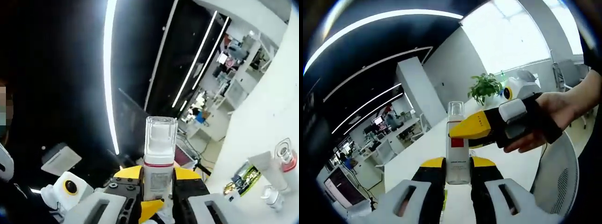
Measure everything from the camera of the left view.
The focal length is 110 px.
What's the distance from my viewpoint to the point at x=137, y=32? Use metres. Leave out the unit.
1.988
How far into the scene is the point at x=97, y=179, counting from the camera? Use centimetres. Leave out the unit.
364.9
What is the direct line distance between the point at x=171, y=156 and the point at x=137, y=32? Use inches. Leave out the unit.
102.5
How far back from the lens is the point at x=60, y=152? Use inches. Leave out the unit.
71.7
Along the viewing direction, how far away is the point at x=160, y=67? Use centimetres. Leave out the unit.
338.3
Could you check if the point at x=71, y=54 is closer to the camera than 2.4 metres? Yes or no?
yes
